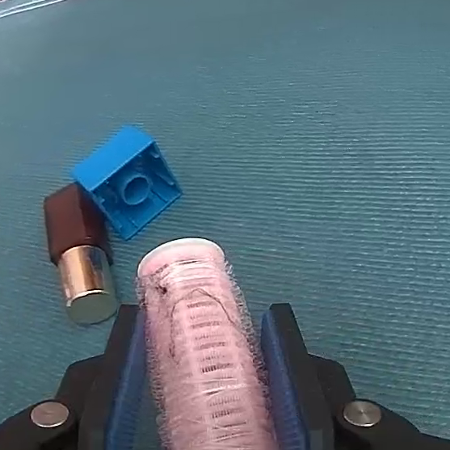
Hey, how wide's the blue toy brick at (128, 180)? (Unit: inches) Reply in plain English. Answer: The width across the blue toy brick at (128, 180) works out to 1.2 inches.
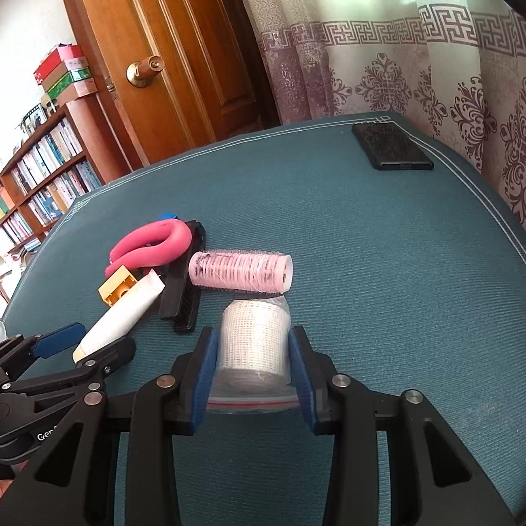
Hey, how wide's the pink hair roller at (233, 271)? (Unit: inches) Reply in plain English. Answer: The width across the pink hair roller at (233, 271) works out to 1.0 inches.
